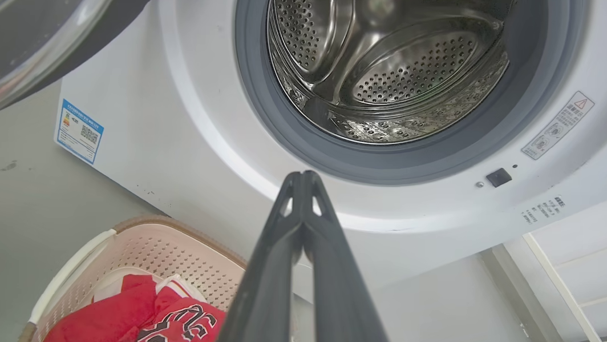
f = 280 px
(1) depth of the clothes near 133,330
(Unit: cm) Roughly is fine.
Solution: 37 centimetres
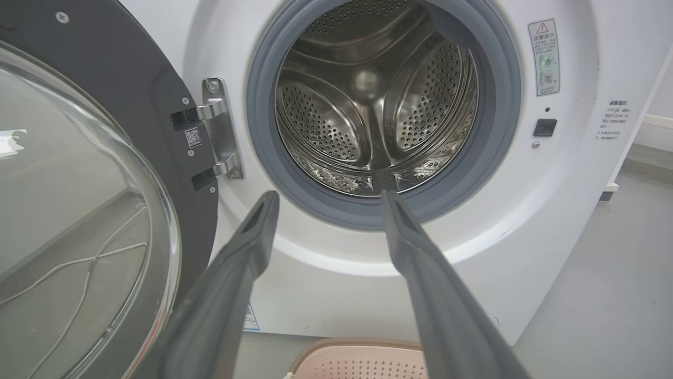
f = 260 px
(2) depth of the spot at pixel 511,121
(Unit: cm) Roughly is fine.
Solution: 31 centimetres
